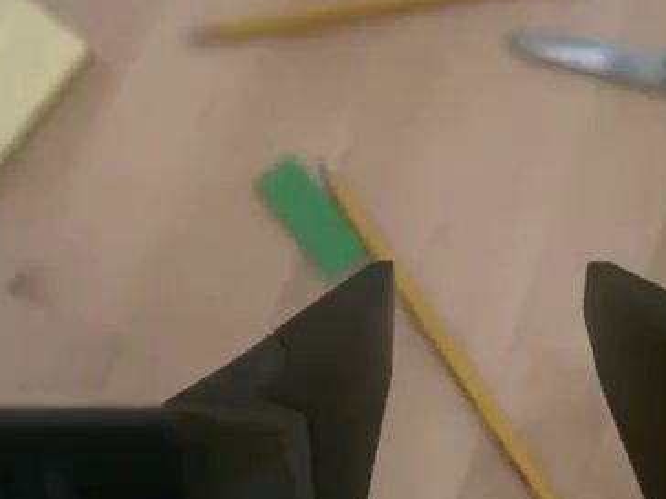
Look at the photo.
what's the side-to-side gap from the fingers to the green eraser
Roughly 61 millimetres to the left for the green eraser.
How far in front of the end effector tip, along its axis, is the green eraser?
Looks like 124 millimetres.
